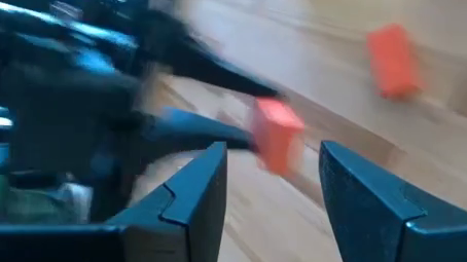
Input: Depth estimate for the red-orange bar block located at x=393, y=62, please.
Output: 29.1 cm from the camera.
